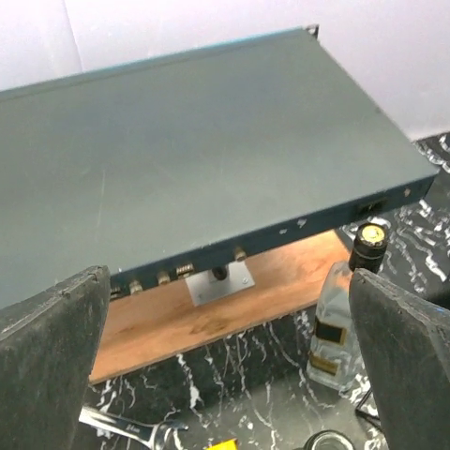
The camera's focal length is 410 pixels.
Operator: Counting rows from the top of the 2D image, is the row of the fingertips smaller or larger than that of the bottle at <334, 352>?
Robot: Smaller.
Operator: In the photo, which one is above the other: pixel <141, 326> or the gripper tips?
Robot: The gripper tips.
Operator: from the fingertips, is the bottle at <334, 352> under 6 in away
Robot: No.
